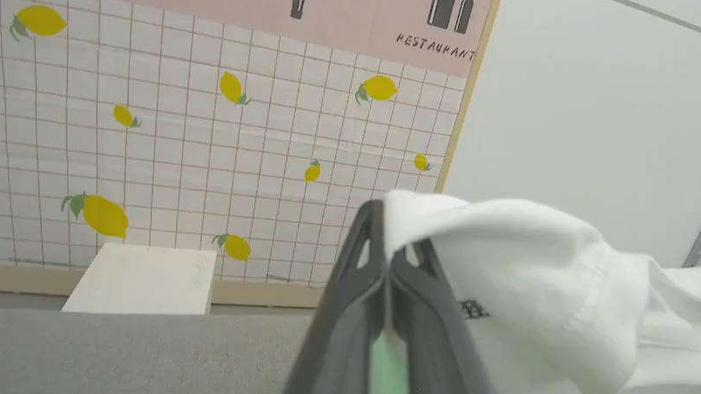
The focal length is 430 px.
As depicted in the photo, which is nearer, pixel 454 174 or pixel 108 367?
pixel 108 367

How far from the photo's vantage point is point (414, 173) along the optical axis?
0.938 meters

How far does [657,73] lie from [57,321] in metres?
1.455

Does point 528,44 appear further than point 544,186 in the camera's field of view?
No

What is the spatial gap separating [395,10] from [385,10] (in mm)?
20

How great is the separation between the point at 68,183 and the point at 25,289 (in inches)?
10.43

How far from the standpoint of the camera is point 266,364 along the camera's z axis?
15.52 inches

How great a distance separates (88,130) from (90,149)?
3.5 centimetres

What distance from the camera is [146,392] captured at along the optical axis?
1.122ft

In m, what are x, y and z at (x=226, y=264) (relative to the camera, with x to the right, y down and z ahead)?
(-0.271, 0.147, 0.950)

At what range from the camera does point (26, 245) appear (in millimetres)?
850

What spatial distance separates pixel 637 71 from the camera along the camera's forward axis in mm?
1142

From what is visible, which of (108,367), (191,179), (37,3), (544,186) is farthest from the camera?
(544,186)

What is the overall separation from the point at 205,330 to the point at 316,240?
54.4 centimetres

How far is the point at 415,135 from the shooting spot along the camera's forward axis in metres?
0.902

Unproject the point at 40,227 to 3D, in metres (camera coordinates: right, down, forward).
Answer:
(-0.599, 0.058, 0.838)

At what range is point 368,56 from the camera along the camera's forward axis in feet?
2.674

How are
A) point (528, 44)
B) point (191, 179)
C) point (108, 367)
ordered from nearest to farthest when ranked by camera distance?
point (108, 367)
point (191, 179)
point (528, 44)

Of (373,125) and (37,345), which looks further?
(373,125)

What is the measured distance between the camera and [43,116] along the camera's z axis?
754 millimetres

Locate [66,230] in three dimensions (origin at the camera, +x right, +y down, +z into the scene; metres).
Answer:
(-0.556, 0.064, 0.851)

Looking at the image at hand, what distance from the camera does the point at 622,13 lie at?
106.4cm

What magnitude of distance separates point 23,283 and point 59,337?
64.8 cm
